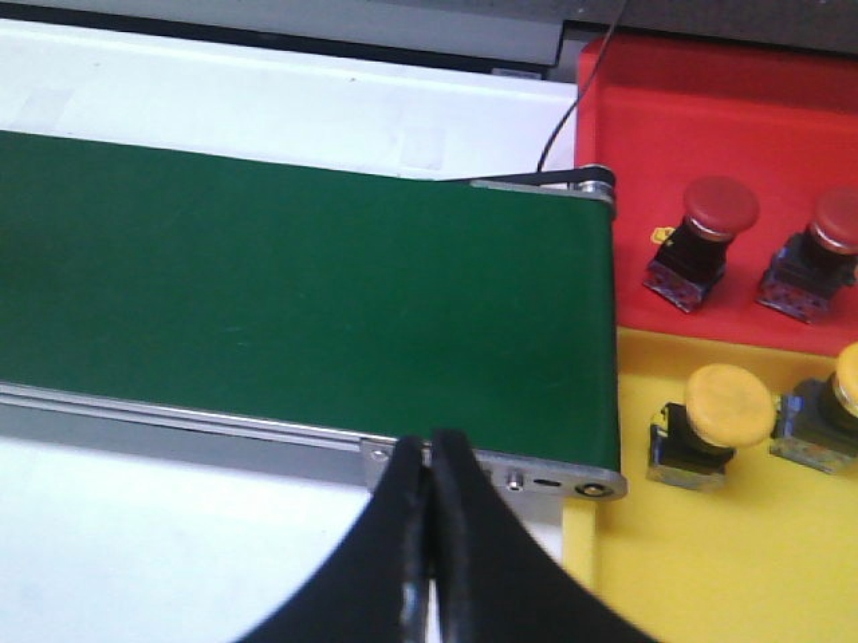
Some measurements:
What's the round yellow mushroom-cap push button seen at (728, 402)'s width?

3.7 cm wide.

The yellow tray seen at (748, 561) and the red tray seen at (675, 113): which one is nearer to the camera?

That's the yellow tray.

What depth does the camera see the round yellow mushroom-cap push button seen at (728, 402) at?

28.4 cm from the camera.

